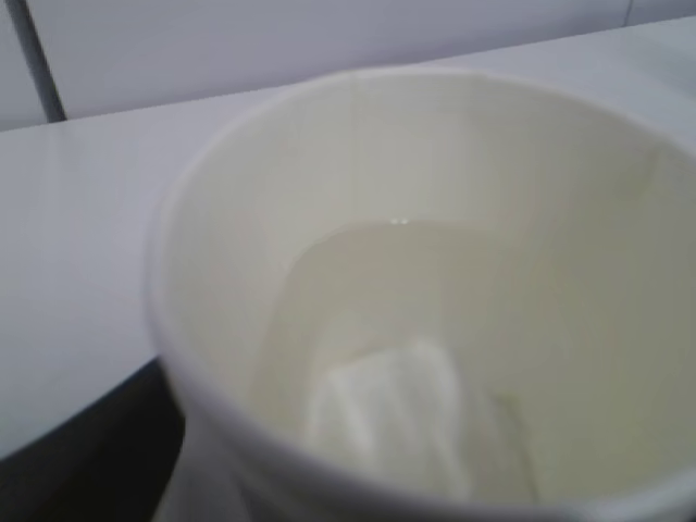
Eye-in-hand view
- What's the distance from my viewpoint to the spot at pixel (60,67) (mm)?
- approx. 251 millimeters
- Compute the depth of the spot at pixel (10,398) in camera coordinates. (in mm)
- approx. 133 millimeters
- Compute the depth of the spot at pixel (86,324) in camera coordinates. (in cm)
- approx. 15.3 centimeters
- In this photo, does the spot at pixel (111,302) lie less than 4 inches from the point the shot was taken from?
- no
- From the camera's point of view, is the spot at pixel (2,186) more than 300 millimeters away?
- no
